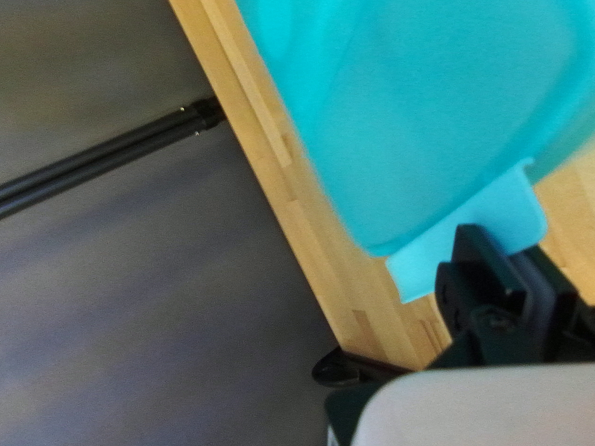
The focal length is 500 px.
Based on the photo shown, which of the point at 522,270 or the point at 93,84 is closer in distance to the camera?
the point at 522,270

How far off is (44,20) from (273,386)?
0.594 metres

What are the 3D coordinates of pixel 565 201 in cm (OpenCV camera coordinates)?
(15.1, -1.2, 28.1)

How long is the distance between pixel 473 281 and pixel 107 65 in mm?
674

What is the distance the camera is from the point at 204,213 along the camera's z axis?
2.330 ft

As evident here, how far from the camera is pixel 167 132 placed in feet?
2.293

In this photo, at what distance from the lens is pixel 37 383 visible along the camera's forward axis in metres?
0.608

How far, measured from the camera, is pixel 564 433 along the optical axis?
0.070 m

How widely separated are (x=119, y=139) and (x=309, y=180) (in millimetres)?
320

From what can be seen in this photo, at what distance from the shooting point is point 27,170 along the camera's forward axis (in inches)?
24.99

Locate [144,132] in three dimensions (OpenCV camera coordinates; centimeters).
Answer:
(-21.4, -12.6, 68.9)

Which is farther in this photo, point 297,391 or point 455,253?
point 297,391

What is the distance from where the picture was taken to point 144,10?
0.705 m

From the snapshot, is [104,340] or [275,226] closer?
[104,340]

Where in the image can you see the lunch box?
(445, 89)

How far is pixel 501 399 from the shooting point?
75 mm

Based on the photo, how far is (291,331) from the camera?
744mm

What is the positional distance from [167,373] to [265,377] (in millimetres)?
142
